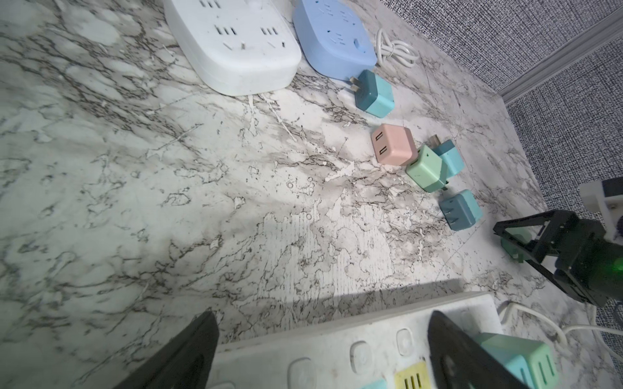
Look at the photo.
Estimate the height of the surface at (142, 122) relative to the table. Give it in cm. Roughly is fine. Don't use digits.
Zero centimetres.
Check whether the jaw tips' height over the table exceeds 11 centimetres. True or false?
False.
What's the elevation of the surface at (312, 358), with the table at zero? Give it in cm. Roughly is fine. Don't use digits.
Three centimetres.
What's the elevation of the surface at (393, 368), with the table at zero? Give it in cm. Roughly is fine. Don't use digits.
Three centimetres.
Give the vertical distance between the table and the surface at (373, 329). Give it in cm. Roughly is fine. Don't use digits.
Three centimetres.
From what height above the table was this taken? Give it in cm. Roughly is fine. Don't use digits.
Sixteen centimetres.
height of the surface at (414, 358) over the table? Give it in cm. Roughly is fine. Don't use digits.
Three centimetres.
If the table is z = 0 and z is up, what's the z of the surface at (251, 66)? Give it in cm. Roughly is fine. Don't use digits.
Three centimetres.
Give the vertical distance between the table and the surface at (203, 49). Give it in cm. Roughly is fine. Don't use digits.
Three centimetres.
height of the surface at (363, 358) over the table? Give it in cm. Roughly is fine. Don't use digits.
Three centimetres.
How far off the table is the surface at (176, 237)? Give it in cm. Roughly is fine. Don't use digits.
Zero centimetres.
